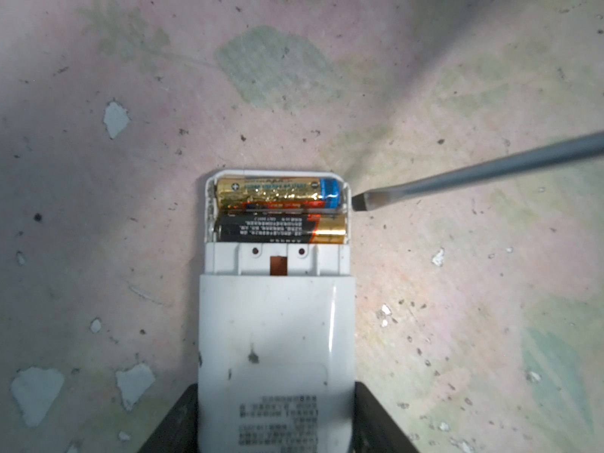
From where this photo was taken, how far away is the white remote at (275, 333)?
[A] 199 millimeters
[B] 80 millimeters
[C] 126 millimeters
[B]
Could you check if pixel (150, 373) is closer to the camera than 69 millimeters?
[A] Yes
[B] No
[B]
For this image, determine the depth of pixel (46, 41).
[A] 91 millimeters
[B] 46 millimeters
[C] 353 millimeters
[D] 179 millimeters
[A]
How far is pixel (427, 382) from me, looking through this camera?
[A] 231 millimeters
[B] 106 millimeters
[B]
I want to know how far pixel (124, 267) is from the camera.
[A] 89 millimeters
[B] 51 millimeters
[A]
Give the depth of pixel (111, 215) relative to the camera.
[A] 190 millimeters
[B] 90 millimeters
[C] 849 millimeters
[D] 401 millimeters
[B]
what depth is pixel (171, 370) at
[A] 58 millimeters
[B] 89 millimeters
[B]
